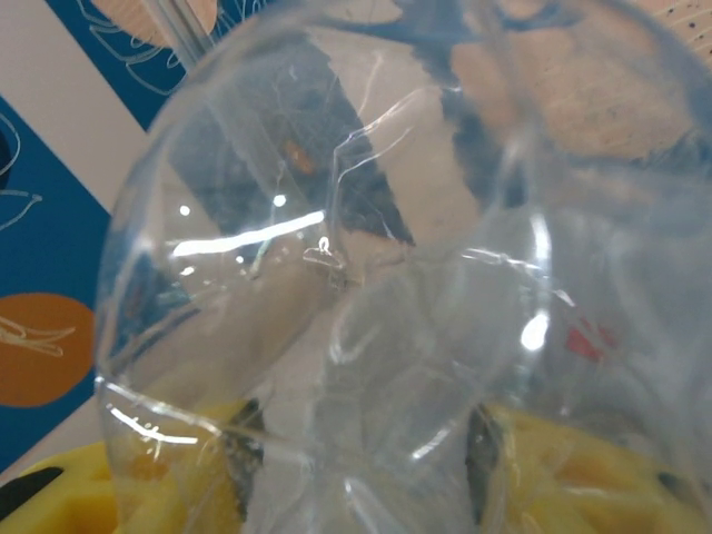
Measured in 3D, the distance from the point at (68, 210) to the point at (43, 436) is 12.7 inches.
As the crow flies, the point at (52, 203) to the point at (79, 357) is 8.6 inches.
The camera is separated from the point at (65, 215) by 22.2 inches.
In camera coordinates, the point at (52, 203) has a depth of 21.8 inches.
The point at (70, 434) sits 24.8 inches from the camera.
